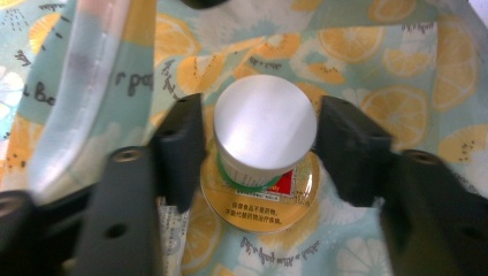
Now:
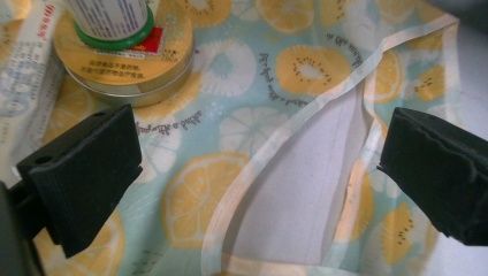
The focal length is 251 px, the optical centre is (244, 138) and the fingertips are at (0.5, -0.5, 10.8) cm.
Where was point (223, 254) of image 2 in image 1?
out of view
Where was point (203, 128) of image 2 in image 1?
[320, 257]
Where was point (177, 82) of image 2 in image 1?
[302, 216]
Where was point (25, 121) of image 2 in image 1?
[179, 257]
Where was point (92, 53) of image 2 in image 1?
[233, 193]
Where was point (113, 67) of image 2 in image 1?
[253, 210]
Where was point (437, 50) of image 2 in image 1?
out of view
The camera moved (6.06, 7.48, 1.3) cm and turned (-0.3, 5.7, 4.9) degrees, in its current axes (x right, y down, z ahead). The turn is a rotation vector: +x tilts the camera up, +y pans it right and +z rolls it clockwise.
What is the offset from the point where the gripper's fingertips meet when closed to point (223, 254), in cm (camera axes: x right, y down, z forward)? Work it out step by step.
In image 1: out of view, so can't triangulate
Depth by eye ~ 11.6 cm
Right of the camera = (x - centre x) * depth / focal length = (223 - 244) * 11.6 / 251 = -1.0 cm
Down from the camera = (y - centre y) * depth / focal length = (254 - 138) * 11.6 / 251 = 5.4 cm
From the fingertips = (right, down, depth) - fingertips = (-1.0, 5.4, 11.6) - (0.5, -0.5, 10.8) = (-1.5, 5.9, 0.8) cm
Between the fingers? no
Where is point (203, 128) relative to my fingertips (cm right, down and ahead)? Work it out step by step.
In image 1: (320, 257)
Lens distortion: small
With the camera's turn undone = (320, 257) rotated by (0.3, -5.7, -4.9) degrees = (303, 247)
Parallax in y = 247 - 128 = 119 px
Pixels from centre = 247 - 138 = 109 px
Depth = (focal length * move down - pixels from centre * move ahead) / parallax = (251 * 7.48 - 109 * 1.3) / 119 = (1877.48 - 141.7) / 119 = 1735.78 / 119 = 14.6 cm
Right of the camera = (x - centre x) * depth / focal length = (203 - 244) * 14.6 / 251 = -2.4 cm
Down from the camera = (y - centre y) * depth / focal length = (128 - 138) * 14.6 / 251 = -0.6 cm
From the fingertips = (right, down, depth) - fingertips = (-2.4, -0.6, 14.6) - (0.5, -0.5, 10.8) = (-2.9, -0.1, 3.8) cm
Between the fingers? no
